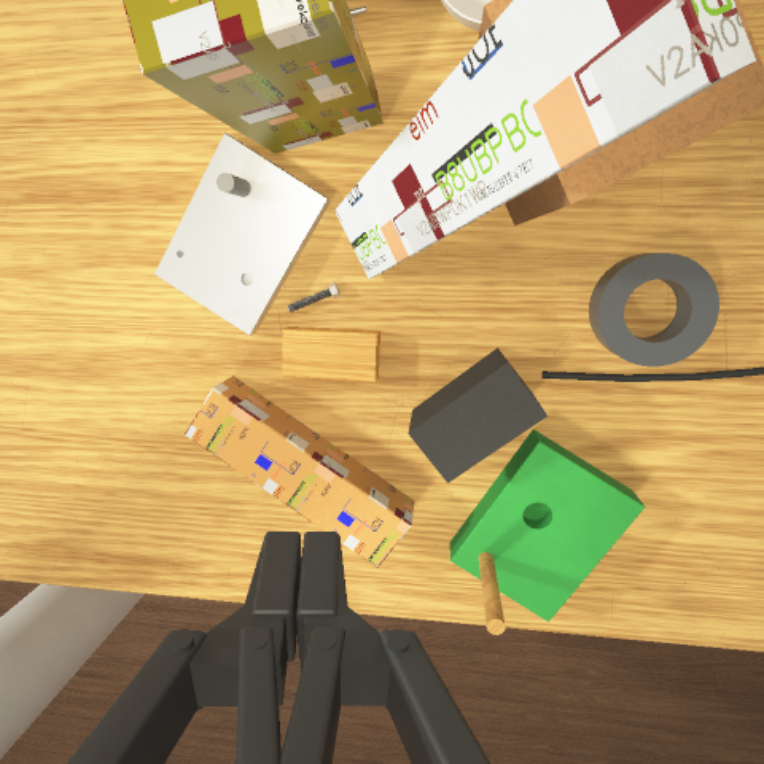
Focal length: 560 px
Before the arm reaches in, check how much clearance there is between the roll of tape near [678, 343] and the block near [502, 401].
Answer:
2in.
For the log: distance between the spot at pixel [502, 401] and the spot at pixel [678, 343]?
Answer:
4in.
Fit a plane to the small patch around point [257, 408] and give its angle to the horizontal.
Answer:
89 deg.
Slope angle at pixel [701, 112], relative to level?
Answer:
0 deg.
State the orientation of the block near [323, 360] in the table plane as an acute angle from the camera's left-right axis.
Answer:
2 deg.
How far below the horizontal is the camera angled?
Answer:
76 deg.
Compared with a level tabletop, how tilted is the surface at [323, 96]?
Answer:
90 deg.
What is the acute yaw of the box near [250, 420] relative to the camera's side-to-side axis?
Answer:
34 deg.
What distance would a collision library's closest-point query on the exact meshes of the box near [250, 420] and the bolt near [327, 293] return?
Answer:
2in.
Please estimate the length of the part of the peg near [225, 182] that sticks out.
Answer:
1in.
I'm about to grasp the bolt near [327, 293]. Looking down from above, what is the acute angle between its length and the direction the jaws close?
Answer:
23 deg.
